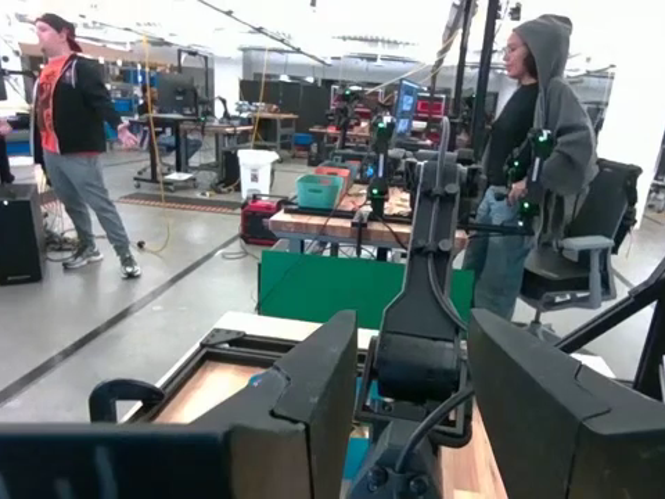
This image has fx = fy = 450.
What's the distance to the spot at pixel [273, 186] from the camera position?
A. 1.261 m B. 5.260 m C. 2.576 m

B

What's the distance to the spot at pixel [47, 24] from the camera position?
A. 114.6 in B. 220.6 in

A

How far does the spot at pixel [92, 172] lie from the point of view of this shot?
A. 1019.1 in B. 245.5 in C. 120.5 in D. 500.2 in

C

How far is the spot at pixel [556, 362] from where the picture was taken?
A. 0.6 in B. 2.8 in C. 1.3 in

B

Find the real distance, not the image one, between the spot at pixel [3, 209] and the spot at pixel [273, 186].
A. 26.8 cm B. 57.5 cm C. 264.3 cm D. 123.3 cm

C

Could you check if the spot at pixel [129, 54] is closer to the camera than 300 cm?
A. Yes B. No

B

